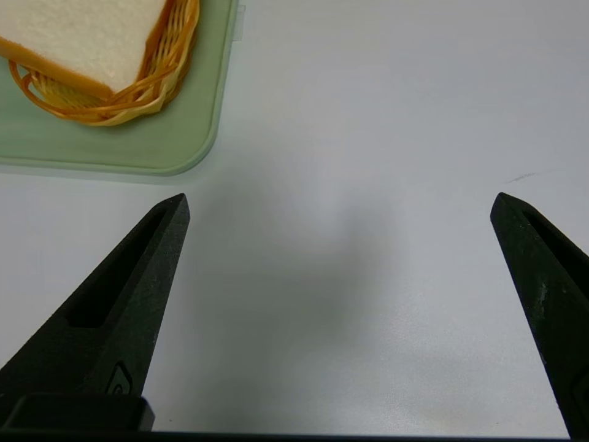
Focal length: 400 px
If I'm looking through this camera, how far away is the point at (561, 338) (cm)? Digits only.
7.8

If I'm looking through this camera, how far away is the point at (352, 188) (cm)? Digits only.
25.0

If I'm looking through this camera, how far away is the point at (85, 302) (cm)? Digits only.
8.2

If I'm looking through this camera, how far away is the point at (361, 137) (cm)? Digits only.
25.7

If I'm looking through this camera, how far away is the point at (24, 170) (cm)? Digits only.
27.1

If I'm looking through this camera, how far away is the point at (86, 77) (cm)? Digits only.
22.2

